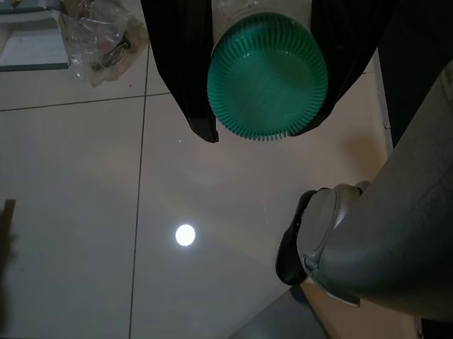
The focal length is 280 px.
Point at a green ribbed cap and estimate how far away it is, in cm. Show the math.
Pixel: (267, 74)
Endpoints: (208, 76), (328, 76)
Span in pixels = 328 - 208 = 120 px
Actual span ≈ 2.9 cm
Depth = focal length · actual span / span in pixels = 280 · 2.9 / 120 = 6.8 cm
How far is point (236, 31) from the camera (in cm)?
6.3
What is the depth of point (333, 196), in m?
0.297
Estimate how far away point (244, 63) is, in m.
0.066
